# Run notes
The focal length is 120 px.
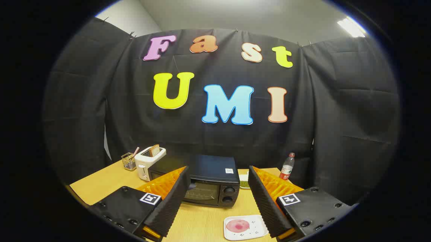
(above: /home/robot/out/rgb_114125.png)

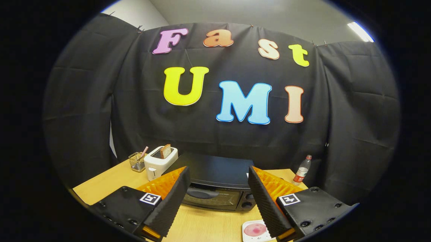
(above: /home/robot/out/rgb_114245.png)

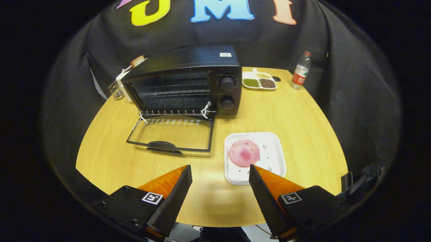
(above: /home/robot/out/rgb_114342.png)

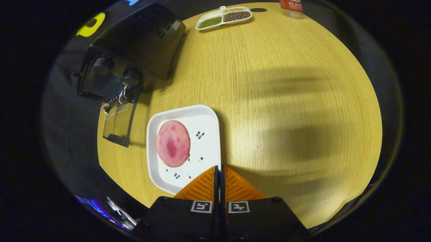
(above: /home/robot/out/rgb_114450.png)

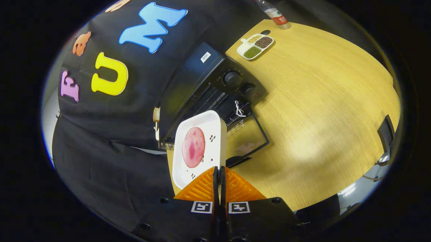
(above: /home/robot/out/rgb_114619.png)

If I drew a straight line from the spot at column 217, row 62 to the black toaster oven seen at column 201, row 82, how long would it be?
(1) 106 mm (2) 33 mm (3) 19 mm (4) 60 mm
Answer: (4) 60 mm
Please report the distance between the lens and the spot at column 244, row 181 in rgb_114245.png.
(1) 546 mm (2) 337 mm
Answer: (2) 337 mm
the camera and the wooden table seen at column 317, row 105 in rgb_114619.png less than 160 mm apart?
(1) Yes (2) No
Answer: (2) No
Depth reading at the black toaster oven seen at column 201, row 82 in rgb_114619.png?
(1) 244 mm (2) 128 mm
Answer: (1) 244 mm
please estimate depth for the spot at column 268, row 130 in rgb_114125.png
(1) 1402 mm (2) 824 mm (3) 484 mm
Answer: (2) 824 mm
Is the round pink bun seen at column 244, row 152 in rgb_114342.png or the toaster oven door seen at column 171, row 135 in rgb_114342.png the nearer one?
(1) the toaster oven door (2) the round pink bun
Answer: (2) the round pink bun
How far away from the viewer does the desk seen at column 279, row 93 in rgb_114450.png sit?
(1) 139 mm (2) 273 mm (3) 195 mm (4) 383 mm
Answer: (1) 139 mm
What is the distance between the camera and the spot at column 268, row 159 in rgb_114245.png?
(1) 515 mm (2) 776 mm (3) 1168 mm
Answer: (2) 776 mm
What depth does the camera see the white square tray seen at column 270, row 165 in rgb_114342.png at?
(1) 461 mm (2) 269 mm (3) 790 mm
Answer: (2) 269 mm
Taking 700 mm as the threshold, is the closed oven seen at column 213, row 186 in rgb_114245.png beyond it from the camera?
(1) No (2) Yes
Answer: (1) No
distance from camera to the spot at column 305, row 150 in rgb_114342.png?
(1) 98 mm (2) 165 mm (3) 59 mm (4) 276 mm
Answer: (4) 276 mm
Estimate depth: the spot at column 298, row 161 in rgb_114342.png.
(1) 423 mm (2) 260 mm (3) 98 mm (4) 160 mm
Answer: (2) 260 mm
